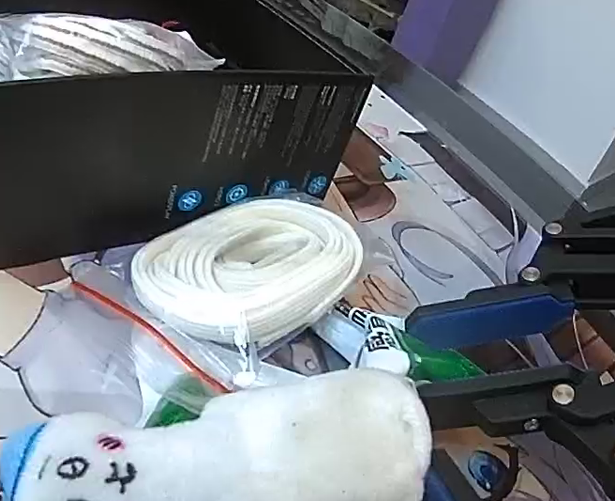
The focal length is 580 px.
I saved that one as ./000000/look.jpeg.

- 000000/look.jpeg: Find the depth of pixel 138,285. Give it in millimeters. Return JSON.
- {"estimate_mm": 176}
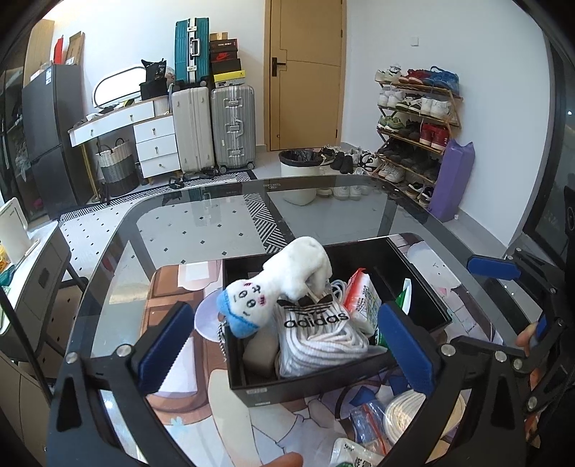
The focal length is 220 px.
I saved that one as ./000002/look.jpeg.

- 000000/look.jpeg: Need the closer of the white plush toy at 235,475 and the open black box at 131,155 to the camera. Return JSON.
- {"estimate": "white plush toy"}
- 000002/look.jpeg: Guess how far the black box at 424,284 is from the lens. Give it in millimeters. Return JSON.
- {"estimate_mm": 169}
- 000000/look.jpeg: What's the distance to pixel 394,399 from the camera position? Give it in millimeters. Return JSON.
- {"estimate_mm": 105}
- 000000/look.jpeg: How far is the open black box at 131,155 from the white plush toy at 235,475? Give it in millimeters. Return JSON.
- {"estimate_mm": 123}
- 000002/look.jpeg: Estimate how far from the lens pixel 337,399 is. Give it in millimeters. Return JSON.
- {"estimate_mm": 153}
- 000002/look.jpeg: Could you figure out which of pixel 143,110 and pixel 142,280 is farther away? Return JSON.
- {"estimate": "pixel 143,110"}
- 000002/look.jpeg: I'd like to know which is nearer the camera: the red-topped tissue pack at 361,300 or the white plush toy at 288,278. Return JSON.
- {"estimate": "white plush toy"}
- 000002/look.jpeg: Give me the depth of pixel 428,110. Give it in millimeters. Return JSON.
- {"estimate_mm": 1009}
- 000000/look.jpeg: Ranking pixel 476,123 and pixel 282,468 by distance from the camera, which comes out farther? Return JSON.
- {"estimate": "pixel 476,123"}
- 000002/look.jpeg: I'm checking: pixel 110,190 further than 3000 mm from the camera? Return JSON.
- {"estimate": false}
